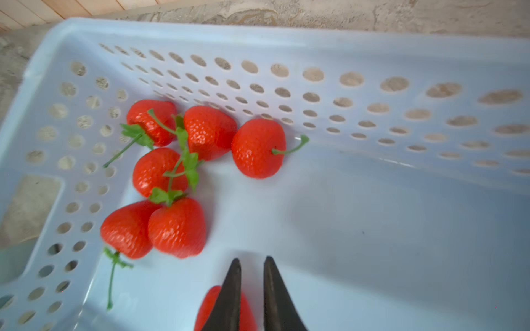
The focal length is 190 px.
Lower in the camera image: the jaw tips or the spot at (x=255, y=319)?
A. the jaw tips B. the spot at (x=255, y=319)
B
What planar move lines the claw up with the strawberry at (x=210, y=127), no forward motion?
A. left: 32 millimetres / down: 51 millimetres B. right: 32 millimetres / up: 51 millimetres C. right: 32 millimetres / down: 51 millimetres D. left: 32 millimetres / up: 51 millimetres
D
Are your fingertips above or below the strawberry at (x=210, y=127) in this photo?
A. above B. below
B
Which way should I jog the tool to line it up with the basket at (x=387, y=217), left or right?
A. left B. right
B
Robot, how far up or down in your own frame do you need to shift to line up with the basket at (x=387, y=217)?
up: 6 millimetres
